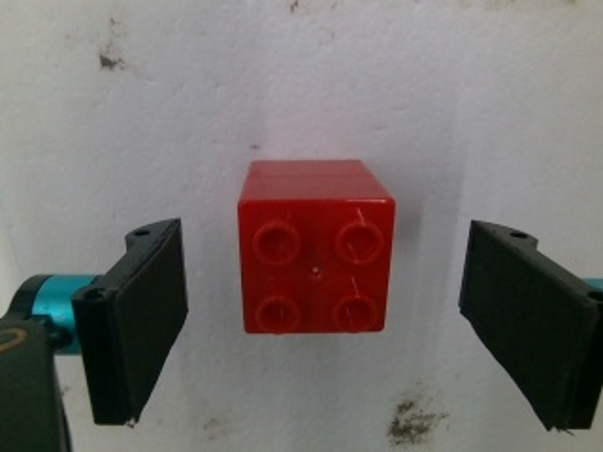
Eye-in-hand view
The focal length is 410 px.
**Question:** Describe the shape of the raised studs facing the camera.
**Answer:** Round, with hollow centers

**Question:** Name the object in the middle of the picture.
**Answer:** A red toy building block

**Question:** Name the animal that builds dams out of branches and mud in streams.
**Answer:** Beaver

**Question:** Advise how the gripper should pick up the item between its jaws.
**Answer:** Center the jaws on its left and right sides, then close them evenly until it is held firmly.

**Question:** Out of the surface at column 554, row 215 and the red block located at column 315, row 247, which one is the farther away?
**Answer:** the surface at column 554, row 215

